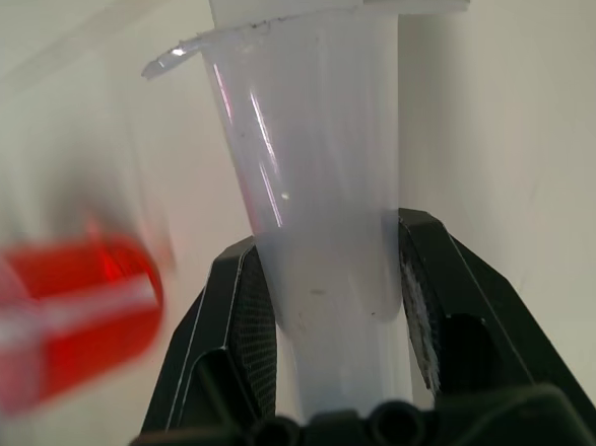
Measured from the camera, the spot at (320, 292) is 86 mm away.
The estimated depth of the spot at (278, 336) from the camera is 91 mm.
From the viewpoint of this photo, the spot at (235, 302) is 69 mm away.
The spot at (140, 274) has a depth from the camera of 212 mm.
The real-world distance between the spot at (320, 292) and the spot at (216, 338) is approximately 28 mm.
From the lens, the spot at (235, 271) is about 76 mm away.
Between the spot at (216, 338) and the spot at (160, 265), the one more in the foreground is the spot at (216, 338).
